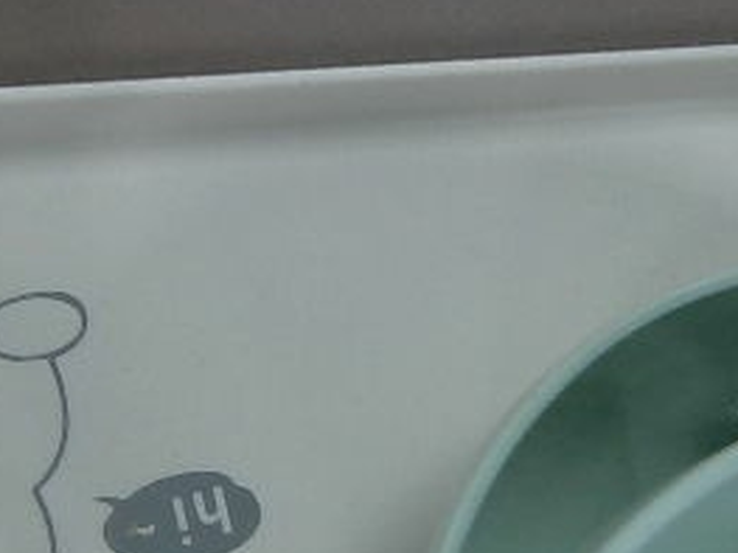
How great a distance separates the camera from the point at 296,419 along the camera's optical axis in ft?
0.807

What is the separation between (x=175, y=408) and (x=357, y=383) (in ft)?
0.114

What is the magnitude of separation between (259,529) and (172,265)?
52mm

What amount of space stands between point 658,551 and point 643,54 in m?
0.110

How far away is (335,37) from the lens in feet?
0.835

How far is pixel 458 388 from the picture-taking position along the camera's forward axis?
0.253m

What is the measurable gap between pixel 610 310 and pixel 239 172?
7.8 centimetres

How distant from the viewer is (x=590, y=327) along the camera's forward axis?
0.259 m

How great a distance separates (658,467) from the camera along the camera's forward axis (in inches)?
9.86

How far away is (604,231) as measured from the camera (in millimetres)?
261

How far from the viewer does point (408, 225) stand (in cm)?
25.3

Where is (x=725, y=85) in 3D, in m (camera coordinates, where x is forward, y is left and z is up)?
(0.265, -0.072, 0.039)

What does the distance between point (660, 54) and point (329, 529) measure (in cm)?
11.2

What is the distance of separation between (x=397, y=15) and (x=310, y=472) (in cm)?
9.1

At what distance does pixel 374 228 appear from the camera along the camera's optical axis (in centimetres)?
25.2

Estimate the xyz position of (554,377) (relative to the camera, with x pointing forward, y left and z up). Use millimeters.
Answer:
(252, -36, -19)

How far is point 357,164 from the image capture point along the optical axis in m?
0.252

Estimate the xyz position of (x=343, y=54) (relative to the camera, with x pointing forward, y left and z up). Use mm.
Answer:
(255, 5, 43)
